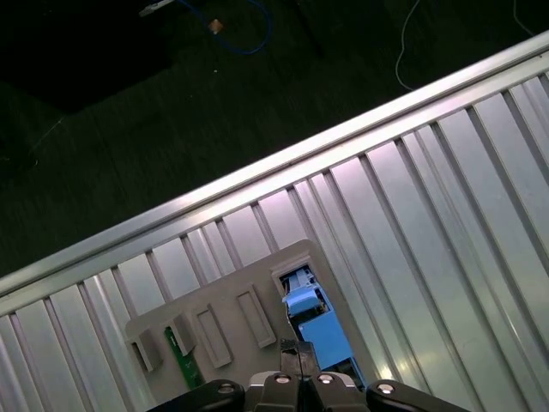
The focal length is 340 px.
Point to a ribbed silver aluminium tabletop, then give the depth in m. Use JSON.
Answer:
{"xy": [446, 197], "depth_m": 0.338}

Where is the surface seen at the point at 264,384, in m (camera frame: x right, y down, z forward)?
(-0.003, 0.056, 0.108)

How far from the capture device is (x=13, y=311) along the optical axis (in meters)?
0.349

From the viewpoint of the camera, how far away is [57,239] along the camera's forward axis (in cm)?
116.6

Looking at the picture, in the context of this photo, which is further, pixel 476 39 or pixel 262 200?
pixel 476 39

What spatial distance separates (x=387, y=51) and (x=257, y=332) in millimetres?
1142

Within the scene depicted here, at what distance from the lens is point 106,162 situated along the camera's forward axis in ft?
3.833

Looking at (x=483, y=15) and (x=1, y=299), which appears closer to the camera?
(x=1, y=299)

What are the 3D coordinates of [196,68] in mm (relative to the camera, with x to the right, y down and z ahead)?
(-275, -494, 1178)

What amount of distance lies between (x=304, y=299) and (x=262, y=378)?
0.249ft

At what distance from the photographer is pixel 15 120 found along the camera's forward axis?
1191 mm

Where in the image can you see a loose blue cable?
(269, 28)

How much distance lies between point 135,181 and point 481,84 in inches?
42.09

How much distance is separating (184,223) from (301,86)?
0.942 m

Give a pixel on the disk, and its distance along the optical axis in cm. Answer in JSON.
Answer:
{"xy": [315, 320], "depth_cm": 18.3}

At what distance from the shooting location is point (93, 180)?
45.97 inches

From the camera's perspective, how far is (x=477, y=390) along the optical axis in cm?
32.7

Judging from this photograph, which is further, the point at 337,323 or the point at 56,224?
the point at 56,224

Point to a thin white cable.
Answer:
(402, 39)

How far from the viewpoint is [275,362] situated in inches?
12.74

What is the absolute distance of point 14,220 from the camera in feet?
3.877
